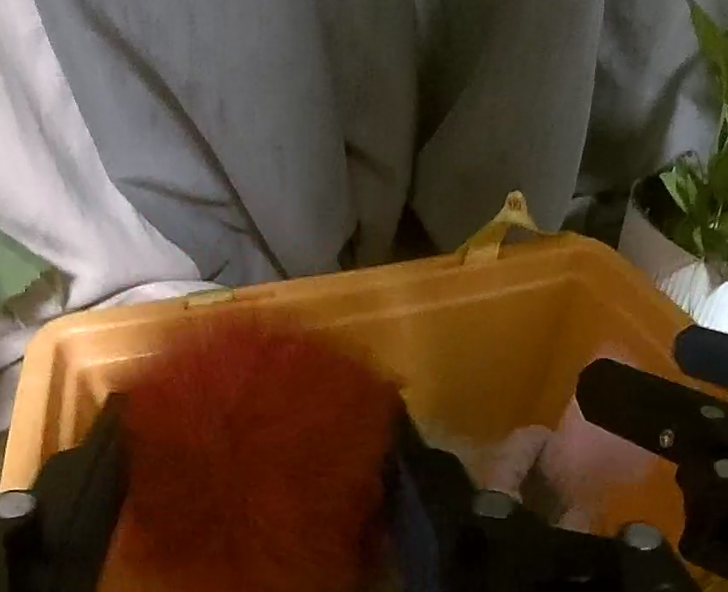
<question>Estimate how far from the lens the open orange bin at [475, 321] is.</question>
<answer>~264 mm.</answer>
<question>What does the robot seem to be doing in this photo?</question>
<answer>Moving a fuzzy item at a bin</answer>
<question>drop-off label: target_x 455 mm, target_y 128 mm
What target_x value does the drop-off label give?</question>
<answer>455 mm</answer>
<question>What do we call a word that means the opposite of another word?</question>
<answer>An antonym</answer>
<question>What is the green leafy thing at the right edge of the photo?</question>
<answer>A potted plant</answer>
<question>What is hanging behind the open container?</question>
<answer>Grey fabric, like a curtain</answer>
